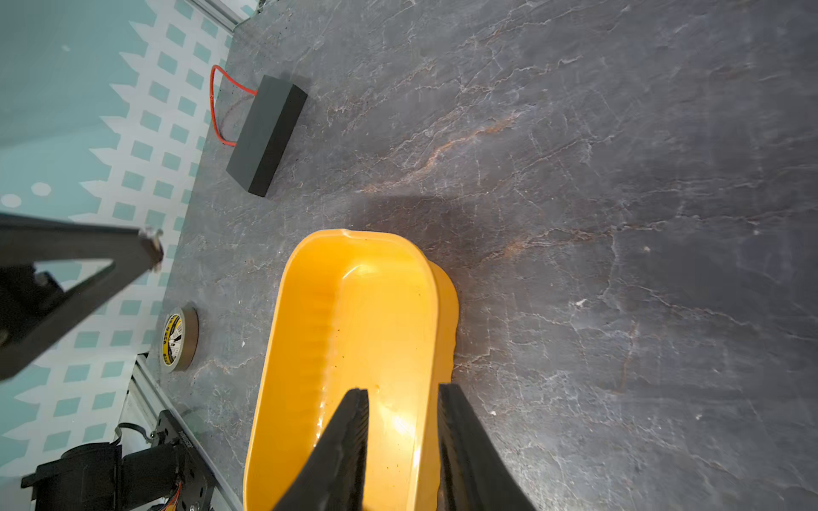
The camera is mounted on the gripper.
How far is the black box at column 279, row 100 from the end of the gripper fingers? [m] Answer in JSON.
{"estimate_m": 0.449}

